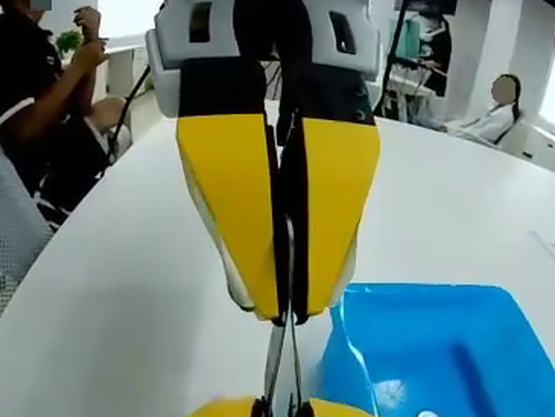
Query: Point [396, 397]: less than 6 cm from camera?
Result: no
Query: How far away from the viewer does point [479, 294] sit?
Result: 15.6 cm
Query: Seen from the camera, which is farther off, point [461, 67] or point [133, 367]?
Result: point [461, 67]
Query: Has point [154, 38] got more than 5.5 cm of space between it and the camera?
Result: yes
